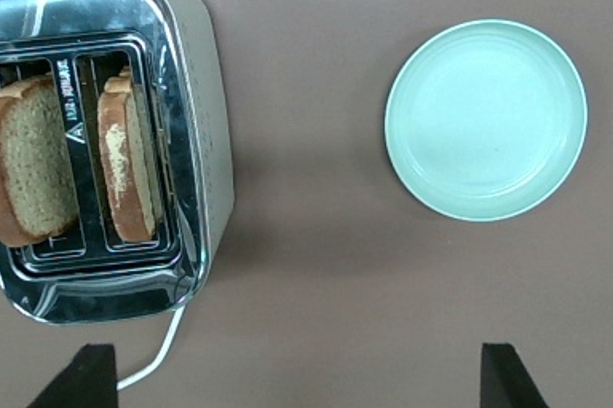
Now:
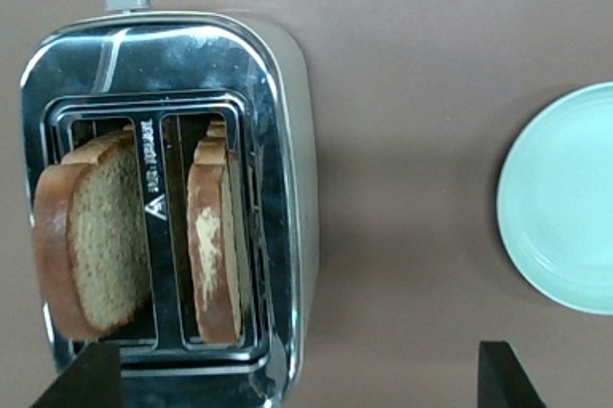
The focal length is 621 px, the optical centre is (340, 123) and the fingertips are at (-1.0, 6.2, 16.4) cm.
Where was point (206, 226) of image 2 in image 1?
[114, 139]
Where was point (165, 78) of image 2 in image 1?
[75, 23]
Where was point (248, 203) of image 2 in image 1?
[154, 127]
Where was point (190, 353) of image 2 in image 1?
[113, 256]
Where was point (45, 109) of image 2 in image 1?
out of view
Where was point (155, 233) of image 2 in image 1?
[76, 155]
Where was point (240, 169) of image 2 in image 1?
[145, 99]
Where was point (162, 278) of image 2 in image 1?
[84, 193]
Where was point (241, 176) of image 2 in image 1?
[147, 104]
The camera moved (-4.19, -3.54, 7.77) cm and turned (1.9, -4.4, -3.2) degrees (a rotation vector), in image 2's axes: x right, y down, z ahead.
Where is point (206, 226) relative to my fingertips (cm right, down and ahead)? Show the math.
In image 1: (114, 139)
Lens distortion: small
Without the rotation = (114, 139) rotated by (-1.9, 4.4, 3.2) degrees = (165, 148)
Disparity in y = 148 − 226 = -78 px
Pixels from centre = 148 − 123 = 25 px
Depth = (focal length × move down − pixels from centre × move ahead) / disparity = (621 × (-3.54) − 25 × 7.77) / (-78) = (-2198.34 − 194.25) / (-78) = -2392.59 / (-78) = 30.7 cm
Right of the camera = (x − centre x) × depth / focal length = (206 − 340) × 30.7 / 621 = -6.6 cm
Down from the camera = (y − centre y) × depth / focal length = (226 − 123) × 30.7 / 621 = 5.1 cm
From the fingertips = (right, down, depth) − fingertips = (-6.6, 5.1, 30.7) − (-1.0, 6.2, 16.4) = (-5.6, -1.1, 14.3) cm
Between the fingers? no
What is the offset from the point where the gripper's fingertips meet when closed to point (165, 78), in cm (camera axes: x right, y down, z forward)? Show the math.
In image 1: (75, 23)
Lens distortion: small
Without the rotation = (75, 23) rotated by (-1.9, 4.4, 3.2) degrees = (136, 34)
Disparity in y = 34 − 78 = -44 px
Pixels from centre = 34 − 123 = -89 px
Depth = (focal length × move down − pixels from centre × move ahead) / disparity = (621 × (-3.54) − (-89) × 7.77) / (-44) = (-2198.34 − (-691.53)) / (-44) = -1506.81 / (-44) = 34.2 cm
Right of the camera = (x − centre x) × depth / focal length = (165 − 340) × 34.2 / 621 = -9.6 cm
Down from the camera = (y − centre y) × depth / focal length = (78 − 123) × 34.2 / 621 = -2.5 cm
From the fingertips = (right, down, depth) − fingertips = (-9.6, -2.5, 34.2) − (-1.0, 6.2, 16.4) = (-8.6, -8.7, 17.8) cm
Between the fingers? no
